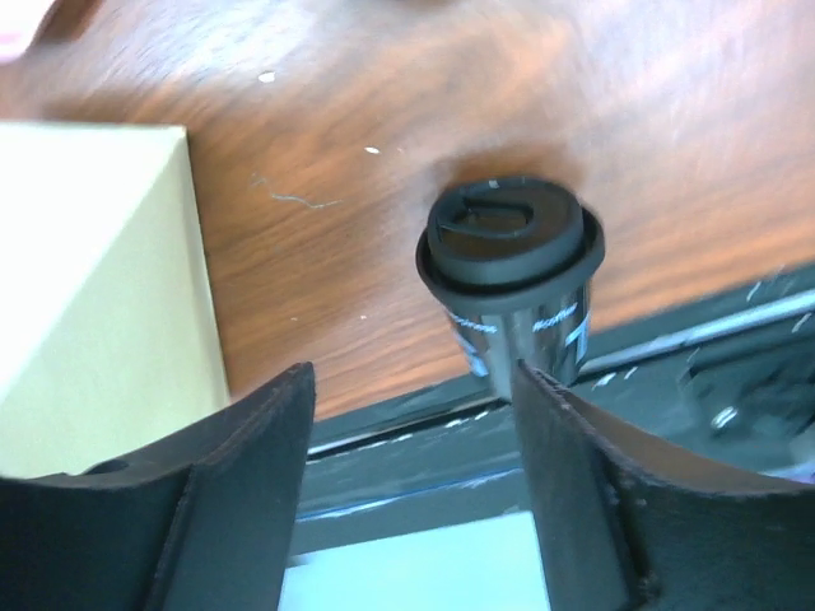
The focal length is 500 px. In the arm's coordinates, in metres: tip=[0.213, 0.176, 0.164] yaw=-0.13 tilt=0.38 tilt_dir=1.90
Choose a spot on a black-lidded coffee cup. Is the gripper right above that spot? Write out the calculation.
Black-lidded coffee cup: pixel (511, 248)
Where the gripper would land: (452, 243)
Error right in the image: about 0.027 m
Error up in the image: about 0.003 m
Image right, in the arm's axes = (cos(yaw), sin(yaw)) = (cos(-0.13), sin(-0.13)) = (0.992, -0.130)
Image up, in the arm's axes = (-sin(yaw), cos(yaw)) = (0.130, 0.992)
Move = error right * image right + error up * image up = 0.027 * (0.992, -0.130) + 0.003 * (0.130, 0.992) = (0.027, -0.001) m
Target = tip + move = (0.213, 0.176) + (0.027, -0.001) = (0.240, 0.175) m
Length of the move = sqrt(0.027^2 + (-0.001)^2) = 0.027 m
Lined up (within 0.02 m)? 0.027 >= 0.02, so no
